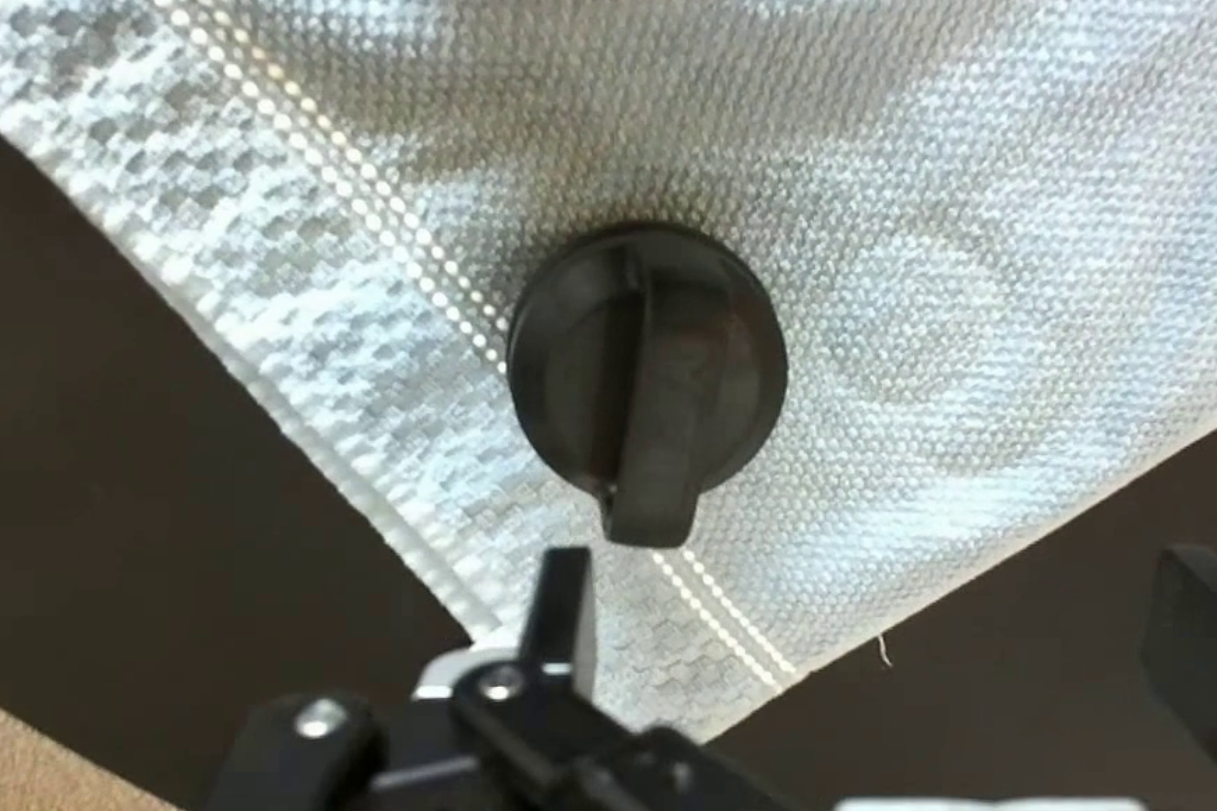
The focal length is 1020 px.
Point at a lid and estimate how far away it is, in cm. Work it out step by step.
Position in the image: (709, 367)
Edges: (557, 474), (734, 254)
Apparent span = sqrt((734 - 557)**2 + (474 - 254)**2) = 282 px
Physical span ~ 7.6 cm
Distance = focal length * physical span / apparent span = 1020 * 7.6 / 282 = 27.5 cm
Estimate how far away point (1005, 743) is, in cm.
41.4
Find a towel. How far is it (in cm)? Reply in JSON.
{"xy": [974, 367], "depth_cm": 33.4}
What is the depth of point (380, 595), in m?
0.354
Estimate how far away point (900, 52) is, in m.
0.286
